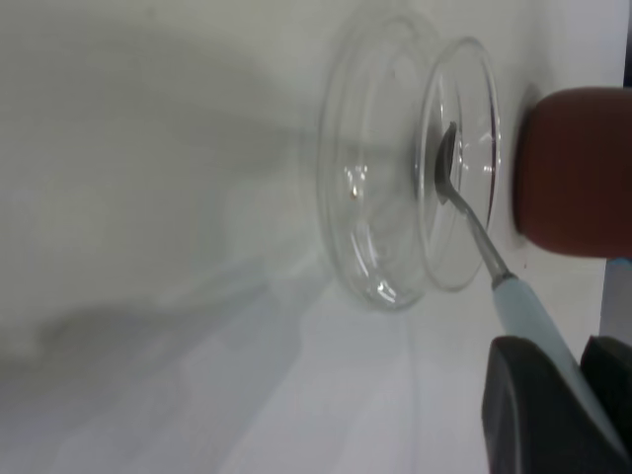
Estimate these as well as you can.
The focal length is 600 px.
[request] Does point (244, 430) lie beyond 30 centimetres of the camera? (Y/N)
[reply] N
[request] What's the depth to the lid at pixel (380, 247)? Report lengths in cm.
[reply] It's roughly 19.5 centimetres from the lens.
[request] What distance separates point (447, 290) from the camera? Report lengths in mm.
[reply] Its depth is about 244 millimetres.
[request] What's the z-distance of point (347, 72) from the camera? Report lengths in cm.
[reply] It's roughly 16.6 centimetres from the lens.
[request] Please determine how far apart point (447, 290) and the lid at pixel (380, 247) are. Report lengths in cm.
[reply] My estimate is 6.2 centimetres.
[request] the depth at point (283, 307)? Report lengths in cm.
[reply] I'd say 15.2 centimetres.
